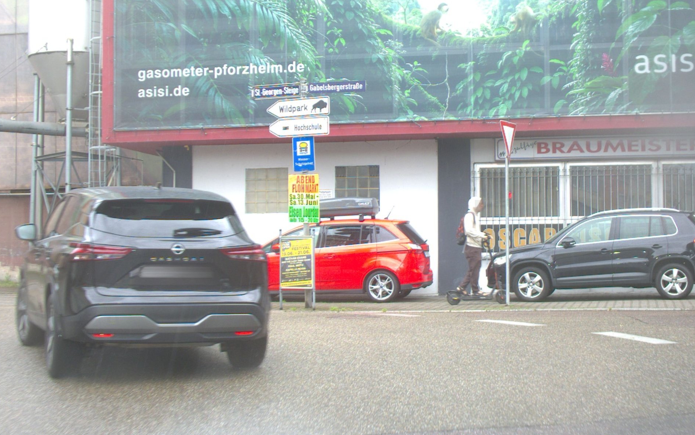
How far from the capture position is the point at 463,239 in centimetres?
2249

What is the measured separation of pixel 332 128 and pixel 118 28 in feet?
23.7

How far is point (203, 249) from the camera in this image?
9764 millimetres

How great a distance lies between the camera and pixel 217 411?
9.34 m

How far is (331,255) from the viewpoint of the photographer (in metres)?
24.7

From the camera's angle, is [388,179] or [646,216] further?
[388,179]

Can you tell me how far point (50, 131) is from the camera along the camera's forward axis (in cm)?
3357

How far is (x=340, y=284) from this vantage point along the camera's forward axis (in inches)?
973

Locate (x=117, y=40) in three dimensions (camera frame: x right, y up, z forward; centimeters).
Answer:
(-499, 381, 2719)

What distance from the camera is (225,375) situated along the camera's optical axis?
32.6 feet

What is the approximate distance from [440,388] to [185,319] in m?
2.08

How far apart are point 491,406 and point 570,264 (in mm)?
14511

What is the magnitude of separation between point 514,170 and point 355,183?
340 cm

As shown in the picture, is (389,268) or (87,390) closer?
(87,390)

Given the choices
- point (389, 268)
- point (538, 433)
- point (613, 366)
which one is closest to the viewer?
point (538, 433)

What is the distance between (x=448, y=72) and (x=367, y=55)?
1.74m

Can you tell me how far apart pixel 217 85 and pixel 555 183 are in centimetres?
736

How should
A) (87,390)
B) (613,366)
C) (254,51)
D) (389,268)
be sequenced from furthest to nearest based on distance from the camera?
(254,51) > (389,268) > (613,366) > (87,390)

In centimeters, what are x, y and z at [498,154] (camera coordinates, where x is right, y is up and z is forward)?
(315, 131, 2626)

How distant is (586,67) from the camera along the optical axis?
24820mm

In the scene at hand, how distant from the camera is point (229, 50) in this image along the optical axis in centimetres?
2655

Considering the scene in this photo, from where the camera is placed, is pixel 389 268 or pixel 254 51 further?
pixel 254 51

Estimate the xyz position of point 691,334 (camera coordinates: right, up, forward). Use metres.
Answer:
(3.77, -1.27, 13.80)
